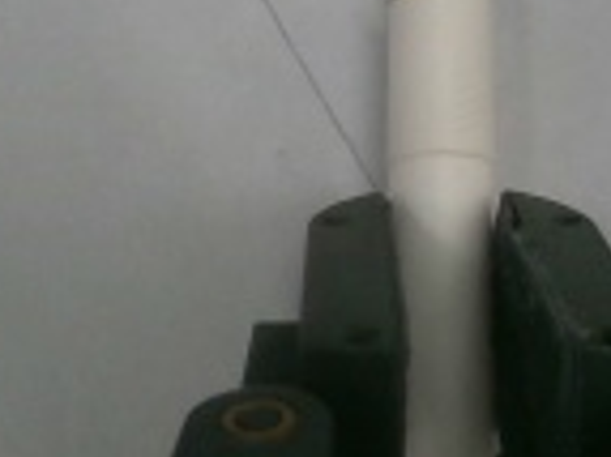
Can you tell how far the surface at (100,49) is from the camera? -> Somewhere near 0.123 m.
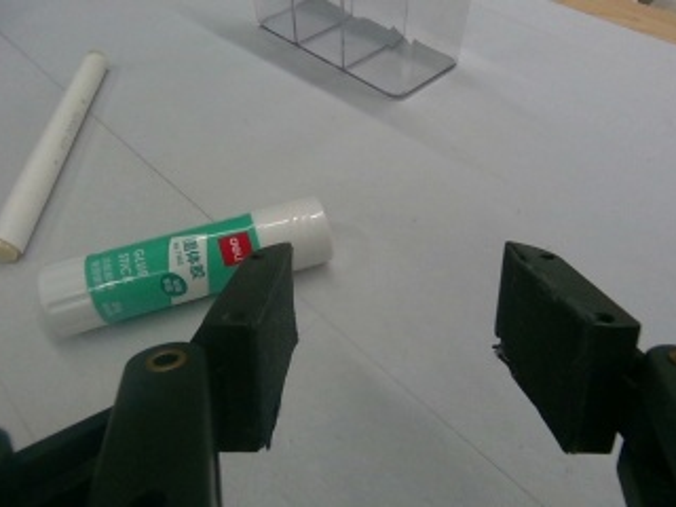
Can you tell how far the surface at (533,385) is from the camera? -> Somewhere near 0.085 m.
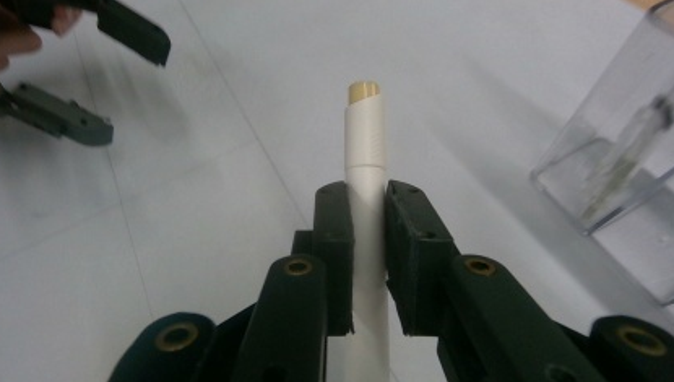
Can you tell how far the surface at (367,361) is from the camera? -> Somewhere near 0.082 m.
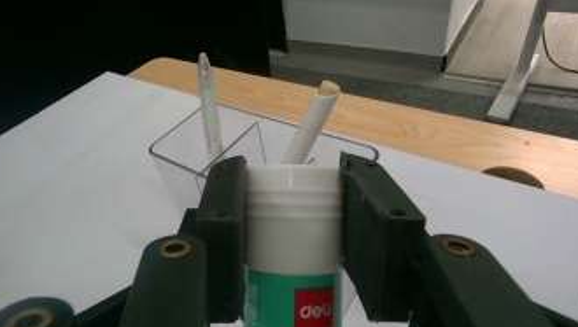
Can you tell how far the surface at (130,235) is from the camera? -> Somewhere near 0.313 m.
